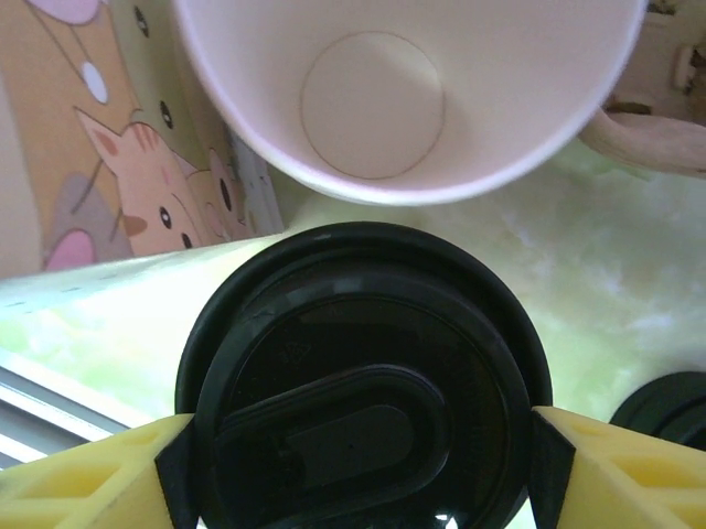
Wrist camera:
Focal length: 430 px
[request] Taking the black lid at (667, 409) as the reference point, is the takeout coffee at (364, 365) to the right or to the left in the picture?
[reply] left
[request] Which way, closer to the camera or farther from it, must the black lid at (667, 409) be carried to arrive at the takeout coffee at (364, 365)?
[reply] closer
